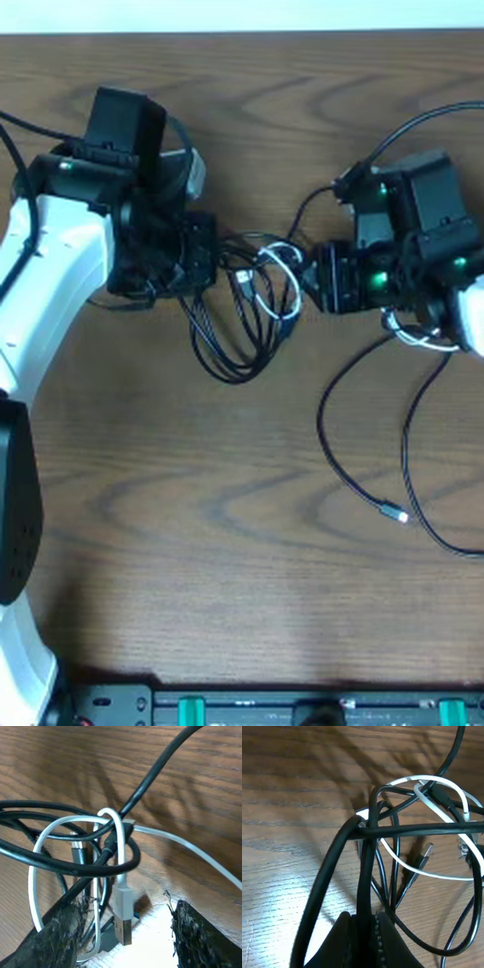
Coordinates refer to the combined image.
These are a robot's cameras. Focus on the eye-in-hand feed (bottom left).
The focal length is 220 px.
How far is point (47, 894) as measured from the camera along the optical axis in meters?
0.189

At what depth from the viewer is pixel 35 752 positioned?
0.213 metres

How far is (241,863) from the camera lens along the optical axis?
119 millimetres

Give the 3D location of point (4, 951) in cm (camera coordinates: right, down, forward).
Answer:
(-11.4, 10.2, 21.1)

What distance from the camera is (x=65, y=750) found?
194 mm

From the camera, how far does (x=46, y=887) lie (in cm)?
19.0

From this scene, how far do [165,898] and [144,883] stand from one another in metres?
0.017

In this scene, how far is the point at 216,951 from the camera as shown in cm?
6.1

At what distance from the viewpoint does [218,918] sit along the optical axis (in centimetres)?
12.2

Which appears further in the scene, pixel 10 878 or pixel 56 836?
pixel 10 878

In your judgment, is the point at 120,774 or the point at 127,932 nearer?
the point at 127,932

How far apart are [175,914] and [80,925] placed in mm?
40

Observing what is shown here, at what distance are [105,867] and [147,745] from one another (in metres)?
0.106

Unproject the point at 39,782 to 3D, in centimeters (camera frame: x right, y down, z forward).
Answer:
(-7.7, -6.2, 20.6)

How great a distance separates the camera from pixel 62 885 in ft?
0.584

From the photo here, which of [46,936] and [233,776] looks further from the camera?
[233,776]

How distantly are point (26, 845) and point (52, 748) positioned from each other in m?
0.095
